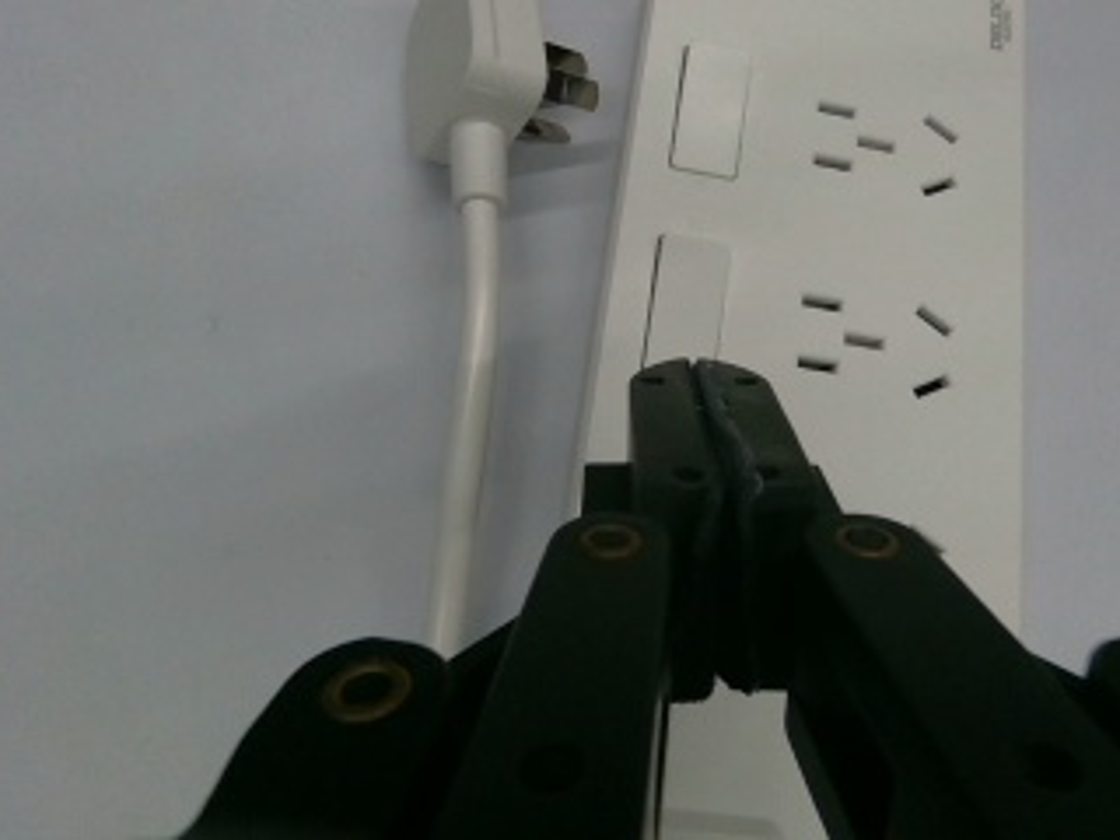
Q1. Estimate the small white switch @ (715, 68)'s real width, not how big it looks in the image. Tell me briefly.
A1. 0.5 inches

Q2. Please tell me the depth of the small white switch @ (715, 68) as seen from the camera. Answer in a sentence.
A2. The camera is 6.2 inches from the small white switch @ (715, 68).

